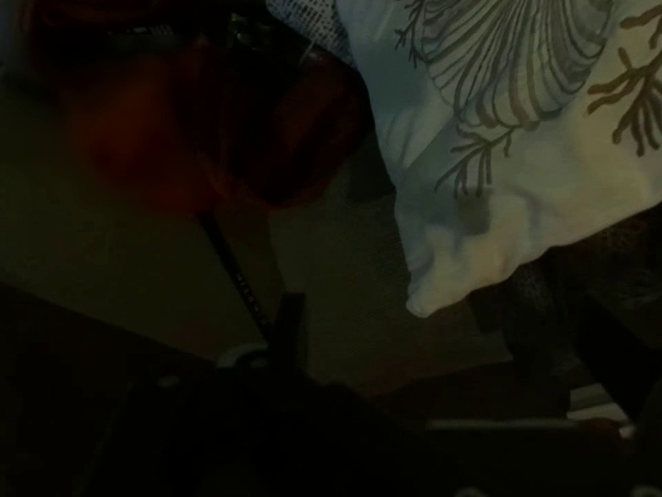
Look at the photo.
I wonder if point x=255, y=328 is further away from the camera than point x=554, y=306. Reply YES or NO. YES.
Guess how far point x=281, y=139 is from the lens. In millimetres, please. 907
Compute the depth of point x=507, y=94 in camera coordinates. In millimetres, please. 322
